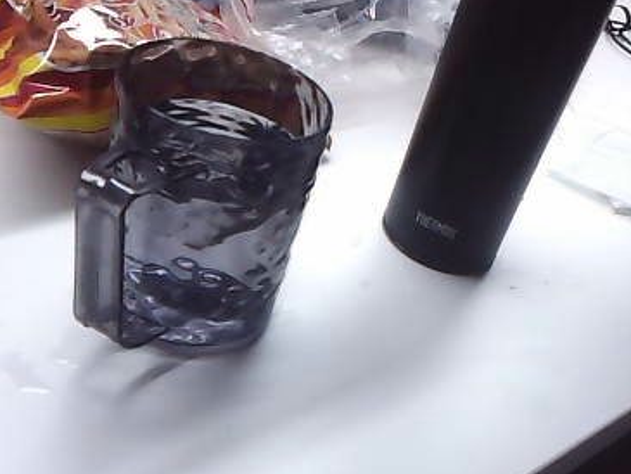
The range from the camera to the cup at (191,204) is 260 millimeters.
